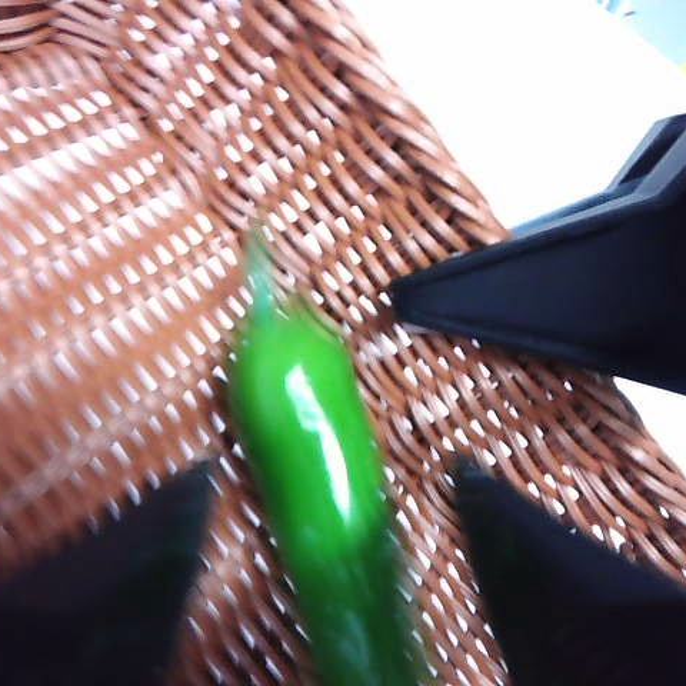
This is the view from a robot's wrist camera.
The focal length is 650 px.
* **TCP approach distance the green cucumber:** 8 millimeters
